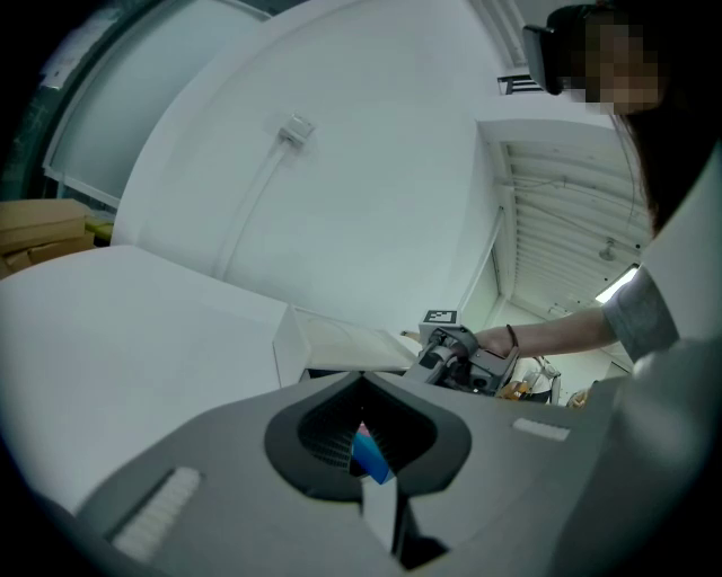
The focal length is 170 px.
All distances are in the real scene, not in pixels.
Prompt: How far is the spot at (480, 178) away from the spot at (228, 321)?
Response: Around 69.2 inches, point to point.

Prompt: How far is the spot at (313, 163) away from the spot at (385, 169)?
Response: Around 11.9 inches, point to point.

Prompt: How far is the spot at (448, 291) away from the spot at (440, 179)?
Response: Around 35.4 inches, point to point.

Prompt: the spot at (313, 163) vs the spot at (385, 169), which is further away
Response: Looks like the spot at (385, 169).

Prompt: Can you tell how far the spot at (337, 245) is from the camera?
Response: Looks like 24.6 inches.

Prompt: Can you tell how far the spot at (480, 178) is from the camera?
Response: The depth is 42.8 inches.

